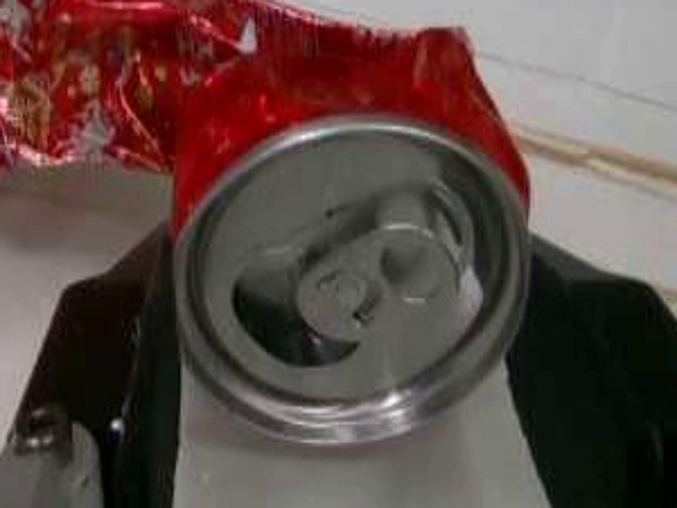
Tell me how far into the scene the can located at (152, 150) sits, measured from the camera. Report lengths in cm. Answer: The camera is 11.5 centimetres from the can located at (152, 150).
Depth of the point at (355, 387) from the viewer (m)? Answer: Roughly 0.118 metres from the viewpoint.
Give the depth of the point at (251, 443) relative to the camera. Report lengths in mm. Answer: Approximately 119 millimetres.
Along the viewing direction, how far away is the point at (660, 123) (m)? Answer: 0.181 metres or so.
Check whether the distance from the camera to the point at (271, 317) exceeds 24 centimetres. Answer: no
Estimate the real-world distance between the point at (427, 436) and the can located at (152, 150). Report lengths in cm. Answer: My estimate is 5.9 centimetres.
